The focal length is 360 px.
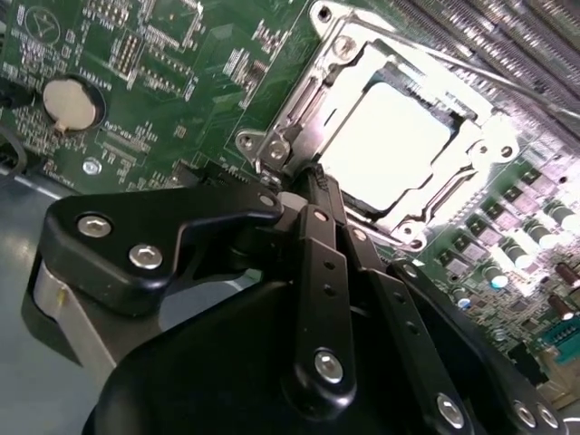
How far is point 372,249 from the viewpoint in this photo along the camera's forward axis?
0.122m

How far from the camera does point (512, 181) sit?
6.26 inches

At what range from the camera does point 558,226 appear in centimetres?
16.9

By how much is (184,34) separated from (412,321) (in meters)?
0.124

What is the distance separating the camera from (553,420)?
0.081m

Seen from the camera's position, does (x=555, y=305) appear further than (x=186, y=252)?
Yes

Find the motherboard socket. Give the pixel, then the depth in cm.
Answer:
[307, 117], 14.1 cm

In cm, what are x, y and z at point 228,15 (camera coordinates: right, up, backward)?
(-2.2, 7.2, -12.9)

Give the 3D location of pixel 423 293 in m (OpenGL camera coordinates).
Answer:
(0.042, -0.024, -0.111)

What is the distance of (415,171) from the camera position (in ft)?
0.493

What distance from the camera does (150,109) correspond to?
0.480 feet

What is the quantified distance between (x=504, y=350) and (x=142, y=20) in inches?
9.90

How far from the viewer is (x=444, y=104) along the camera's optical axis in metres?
0.139

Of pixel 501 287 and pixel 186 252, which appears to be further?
pixel 501 287

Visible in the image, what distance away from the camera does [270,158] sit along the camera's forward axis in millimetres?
149

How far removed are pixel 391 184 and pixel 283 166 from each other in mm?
47

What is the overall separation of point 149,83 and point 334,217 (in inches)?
3.54

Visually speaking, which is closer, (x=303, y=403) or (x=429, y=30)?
(x=303, y=403)
